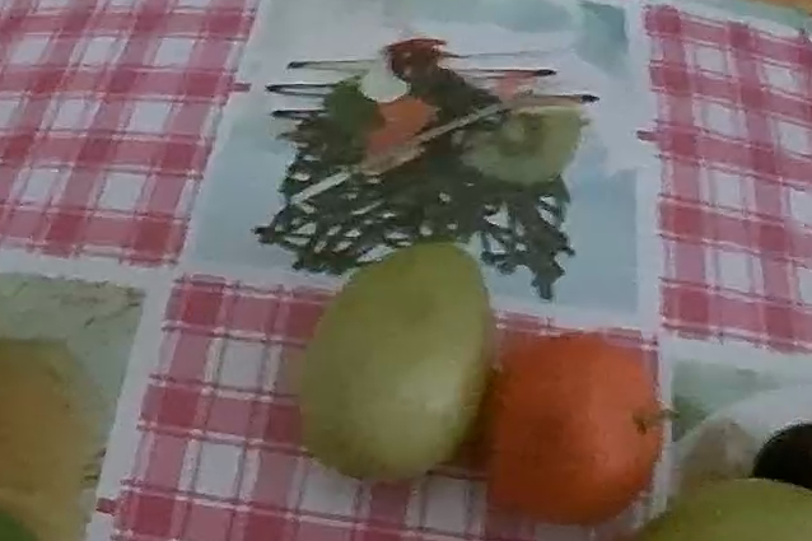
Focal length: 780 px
What sign is the orange at pixel (x=572, y=406)'s horizontal offset from centre if leftward counts as positive, positive or negative?
Answer: negative
Filling the blank in 'the orange at pixel (x=572, y=406) is to the ___ of the green fruit at pixel (x=395, y=365)', which word makes it false, right or left?
Answer: left
